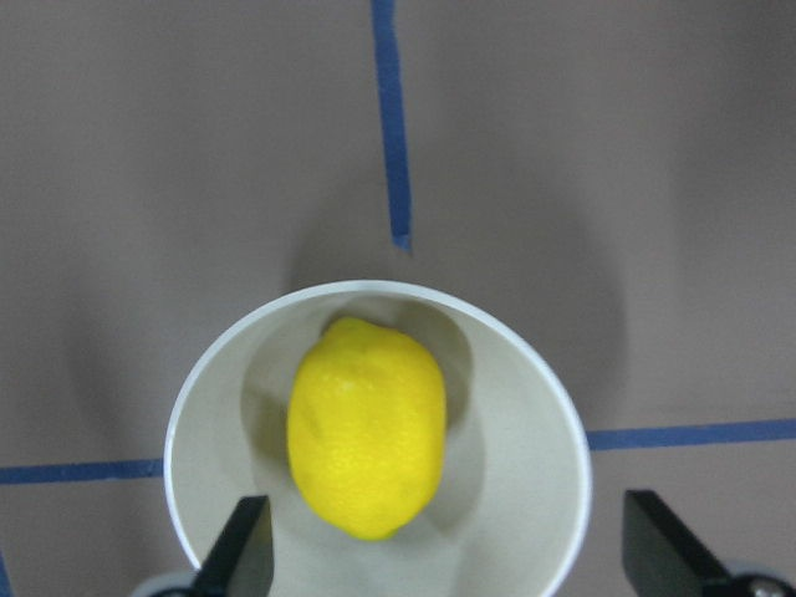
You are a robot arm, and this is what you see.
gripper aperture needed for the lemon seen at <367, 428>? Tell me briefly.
I'd estimate 6.1 cm.

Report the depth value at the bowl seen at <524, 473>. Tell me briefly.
About 23.7 cm from the camera.

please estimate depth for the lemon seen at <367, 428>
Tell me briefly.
Looks like 20.8 cm.

